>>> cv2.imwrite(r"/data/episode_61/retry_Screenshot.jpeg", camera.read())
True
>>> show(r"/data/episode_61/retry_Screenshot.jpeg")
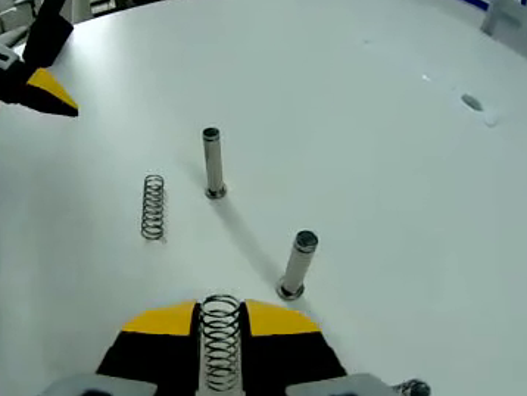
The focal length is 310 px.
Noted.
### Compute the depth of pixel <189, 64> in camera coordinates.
15.2 inches from the camera.

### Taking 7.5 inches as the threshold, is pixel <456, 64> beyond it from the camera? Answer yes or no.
yes

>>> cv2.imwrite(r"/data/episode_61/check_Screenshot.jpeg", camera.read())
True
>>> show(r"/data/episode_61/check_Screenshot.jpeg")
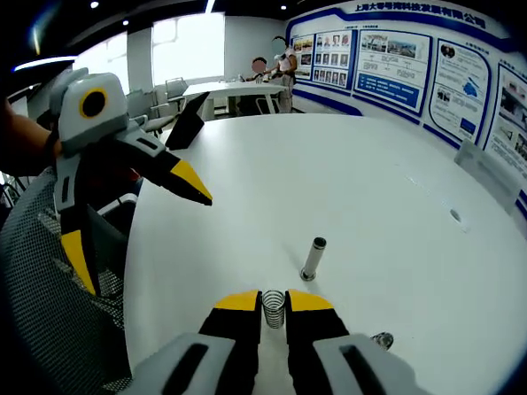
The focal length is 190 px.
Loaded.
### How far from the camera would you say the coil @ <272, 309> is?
Estimated at 4.2 inches.

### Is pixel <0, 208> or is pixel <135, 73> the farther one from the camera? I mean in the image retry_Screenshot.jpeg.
Pixel <135, 73> is the more distant one.

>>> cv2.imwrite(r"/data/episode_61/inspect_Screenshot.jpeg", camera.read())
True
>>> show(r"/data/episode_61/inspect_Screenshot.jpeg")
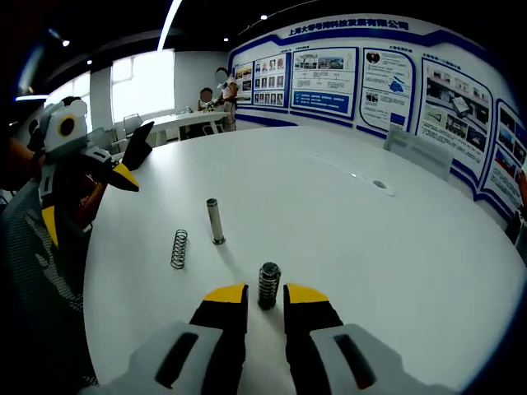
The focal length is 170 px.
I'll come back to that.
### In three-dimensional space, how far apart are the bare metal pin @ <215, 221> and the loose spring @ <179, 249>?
About 2.5 inches, straight-line.

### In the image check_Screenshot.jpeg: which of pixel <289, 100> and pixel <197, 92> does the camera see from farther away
That's pixel <289, 100>.

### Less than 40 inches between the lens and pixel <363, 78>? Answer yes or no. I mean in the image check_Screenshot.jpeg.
no

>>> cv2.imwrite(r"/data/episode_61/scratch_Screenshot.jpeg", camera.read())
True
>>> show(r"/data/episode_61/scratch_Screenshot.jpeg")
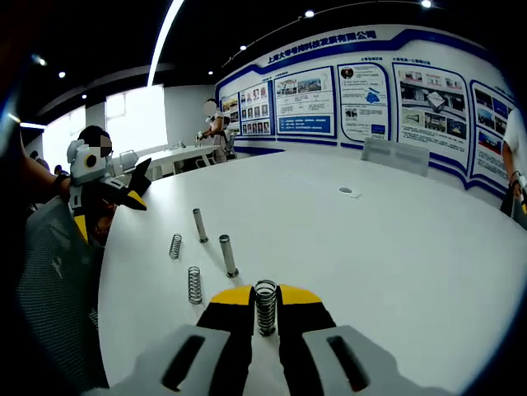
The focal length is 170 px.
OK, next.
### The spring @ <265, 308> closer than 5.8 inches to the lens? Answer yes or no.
yes

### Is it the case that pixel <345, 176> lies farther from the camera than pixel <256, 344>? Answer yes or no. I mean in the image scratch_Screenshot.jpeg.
yes

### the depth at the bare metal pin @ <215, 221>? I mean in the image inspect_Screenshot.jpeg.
7.2 inches.

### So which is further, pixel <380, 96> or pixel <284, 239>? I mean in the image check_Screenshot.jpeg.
Pixel <380, 96> is deeper.

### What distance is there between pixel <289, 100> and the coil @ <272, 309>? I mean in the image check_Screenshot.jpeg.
Approximately 100.5 inches.

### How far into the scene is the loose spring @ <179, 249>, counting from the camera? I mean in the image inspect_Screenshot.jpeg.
It's about 7.3 inches away.

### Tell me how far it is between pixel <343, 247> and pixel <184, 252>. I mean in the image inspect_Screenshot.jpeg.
They're about 7.7 inches apart.

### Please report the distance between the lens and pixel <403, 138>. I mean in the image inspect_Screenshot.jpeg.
It's 26.8 inches away.

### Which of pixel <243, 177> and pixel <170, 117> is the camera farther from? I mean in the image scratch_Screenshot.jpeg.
Pixel <170, 117>.

